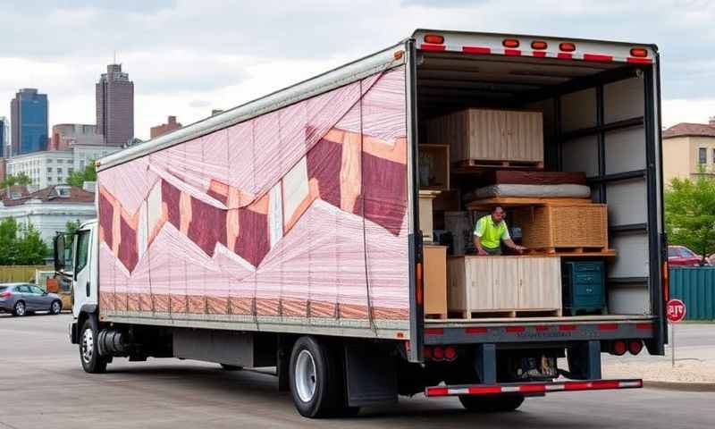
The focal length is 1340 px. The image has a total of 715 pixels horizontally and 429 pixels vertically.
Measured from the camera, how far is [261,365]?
15.7m

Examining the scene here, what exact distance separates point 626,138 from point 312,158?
3.21m

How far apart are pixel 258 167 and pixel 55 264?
8.25 m

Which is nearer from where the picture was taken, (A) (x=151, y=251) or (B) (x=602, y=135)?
(B) (x=602, y=135)

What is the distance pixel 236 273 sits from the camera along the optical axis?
15641 millimetres

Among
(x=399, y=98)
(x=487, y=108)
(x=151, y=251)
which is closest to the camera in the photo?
(x=399, y=98)

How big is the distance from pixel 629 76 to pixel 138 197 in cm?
822

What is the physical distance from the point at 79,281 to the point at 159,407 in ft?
21.6

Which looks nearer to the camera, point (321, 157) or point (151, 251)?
point (321, 157)

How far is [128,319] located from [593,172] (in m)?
8.27

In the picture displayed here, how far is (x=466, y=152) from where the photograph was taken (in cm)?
1366

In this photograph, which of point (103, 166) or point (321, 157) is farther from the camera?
point (103, 166)

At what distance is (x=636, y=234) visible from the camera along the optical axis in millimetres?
13547

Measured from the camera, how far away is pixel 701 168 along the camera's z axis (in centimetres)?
7475

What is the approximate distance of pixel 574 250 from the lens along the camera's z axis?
1355 centimetres

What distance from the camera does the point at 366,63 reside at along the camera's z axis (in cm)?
1262

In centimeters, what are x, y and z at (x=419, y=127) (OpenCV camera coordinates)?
(70, -98, 1514)

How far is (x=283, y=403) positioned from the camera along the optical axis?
53.0ft

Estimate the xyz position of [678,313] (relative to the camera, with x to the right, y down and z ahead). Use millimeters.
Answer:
(4264, 1311, 17828)

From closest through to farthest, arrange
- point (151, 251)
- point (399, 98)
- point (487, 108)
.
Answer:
1. point (399, 98)
2. point (487, 108)
3. point (151, 251)

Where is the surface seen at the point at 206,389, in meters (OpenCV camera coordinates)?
(-2.07, 2.39, 18.36)

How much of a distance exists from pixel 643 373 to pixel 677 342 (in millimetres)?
9161

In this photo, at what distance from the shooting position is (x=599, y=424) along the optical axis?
14.0m
